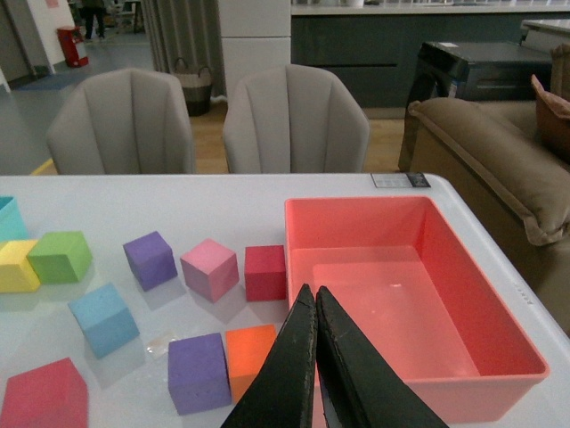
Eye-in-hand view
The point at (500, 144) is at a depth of 115.4 cm.
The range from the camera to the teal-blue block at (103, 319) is 44.0 cm.
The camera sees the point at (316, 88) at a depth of 108.1 cm.
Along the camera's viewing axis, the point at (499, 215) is 109.0 cm out.
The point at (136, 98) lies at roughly 110.2 cm from the camera.
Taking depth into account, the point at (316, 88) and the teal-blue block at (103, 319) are 88.7 cm apart.
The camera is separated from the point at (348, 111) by 107.3 cm.
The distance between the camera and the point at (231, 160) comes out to 104.7 cm.
